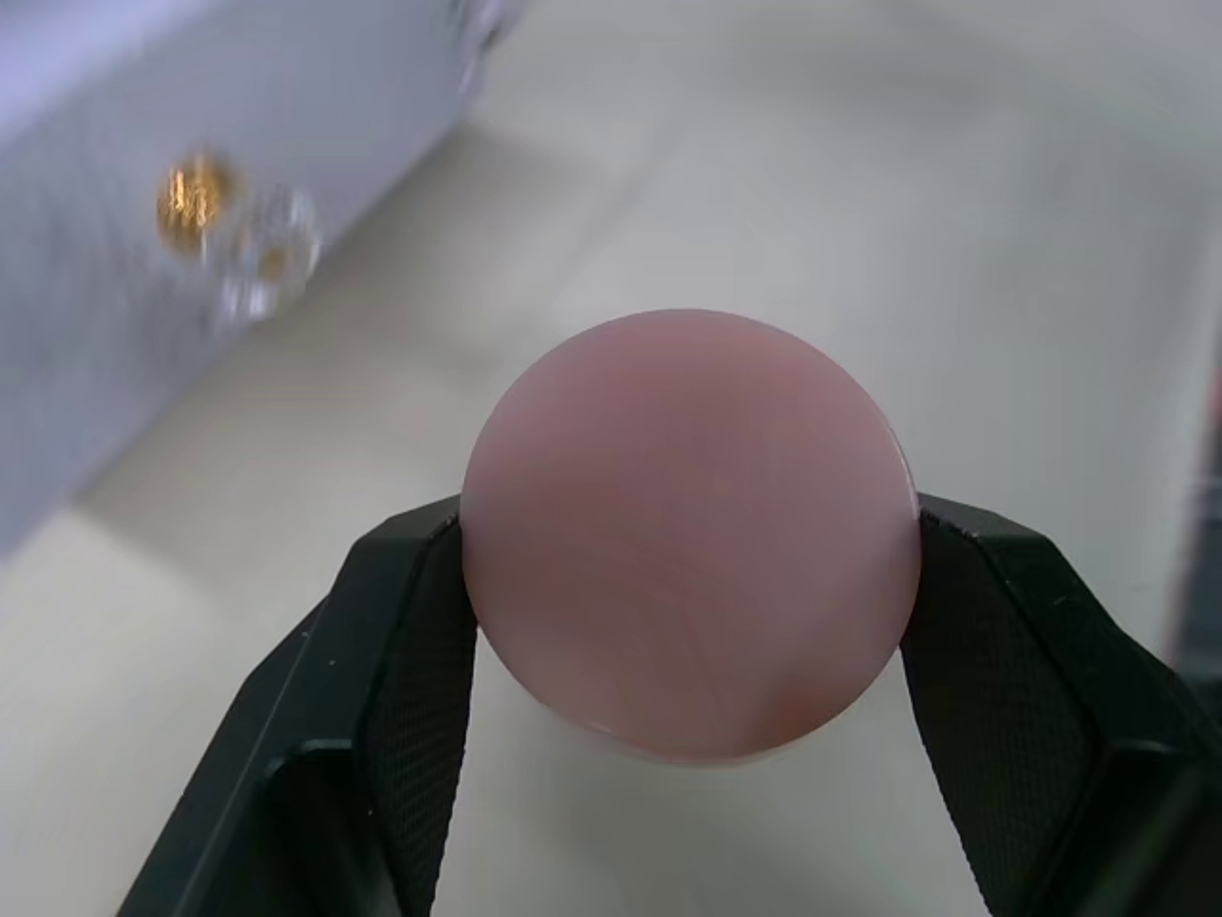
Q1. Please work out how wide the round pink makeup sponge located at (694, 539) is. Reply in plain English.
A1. Somewhere near 5.1cm.

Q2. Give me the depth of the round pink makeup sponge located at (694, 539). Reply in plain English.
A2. The round pink makeup sponge located at (694, 539) sits about 7.8cm away.

